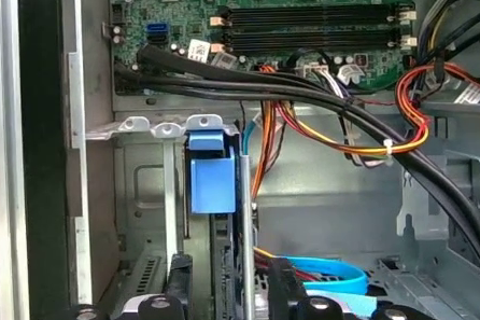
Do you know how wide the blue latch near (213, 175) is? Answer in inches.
The breadth of the blue latch near (213, 175) is about 0.9 in.

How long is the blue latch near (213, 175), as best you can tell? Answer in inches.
The span of the blue latch near (213, 175) along its longest direction is 1.6 in.

